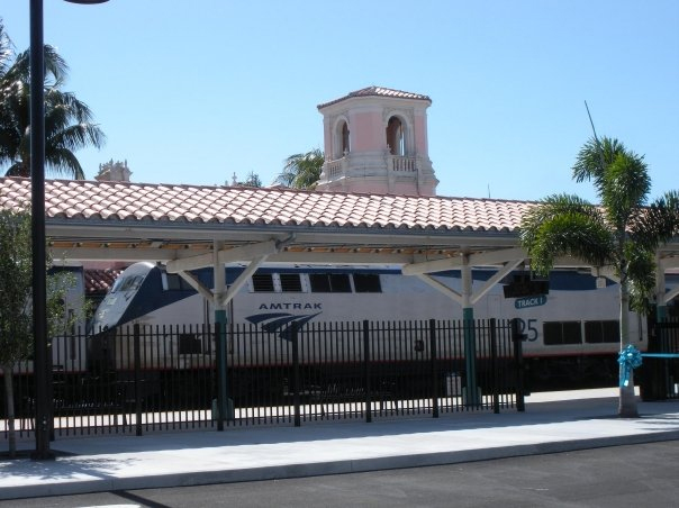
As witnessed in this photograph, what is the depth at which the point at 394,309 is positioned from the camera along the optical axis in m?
28.7

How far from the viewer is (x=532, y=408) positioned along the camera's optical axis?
23031mm

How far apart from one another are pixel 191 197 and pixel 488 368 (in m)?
8.54

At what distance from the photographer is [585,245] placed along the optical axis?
63.7 ft

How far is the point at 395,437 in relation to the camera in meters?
17.0

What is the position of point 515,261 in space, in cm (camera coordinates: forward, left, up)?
(2211, -356, -15)

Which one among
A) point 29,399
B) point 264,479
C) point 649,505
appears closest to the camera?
point 649,505

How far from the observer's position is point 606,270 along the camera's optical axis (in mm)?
21719

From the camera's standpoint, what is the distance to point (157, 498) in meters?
11.6

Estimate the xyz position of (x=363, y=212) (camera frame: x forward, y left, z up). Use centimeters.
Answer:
(2053, -45, 77)

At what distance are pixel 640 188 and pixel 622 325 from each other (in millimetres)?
2513

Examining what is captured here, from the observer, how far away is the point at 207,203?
19578mm

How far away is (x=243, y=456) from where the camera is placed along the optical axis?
14547mm

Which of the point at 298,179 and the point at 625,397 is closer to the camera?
the point at 625,397

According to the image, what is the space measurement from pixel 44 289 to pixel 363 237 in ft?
23.4

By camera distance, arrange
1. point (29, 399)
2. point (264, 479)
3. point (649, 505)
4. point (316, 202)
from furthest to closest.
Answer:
point (316, 202)
point (29, 399)
point (264, 479)
point (649, 505)

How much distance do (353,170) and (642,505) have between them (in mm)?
37433

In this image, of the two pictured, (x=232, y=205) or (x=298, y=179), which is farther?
(x=298, y=179)

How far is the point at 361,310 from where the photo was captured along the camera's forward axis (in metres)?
28.0

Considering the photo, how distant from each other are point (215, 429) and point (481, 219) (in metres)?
6.81

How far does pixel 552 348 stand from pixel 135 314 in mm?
12562

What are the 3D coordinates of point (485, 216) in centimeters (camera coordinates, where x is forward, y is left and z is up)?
(2222, -296, 77)

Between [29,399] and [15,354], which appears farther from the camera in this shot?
[29,399]
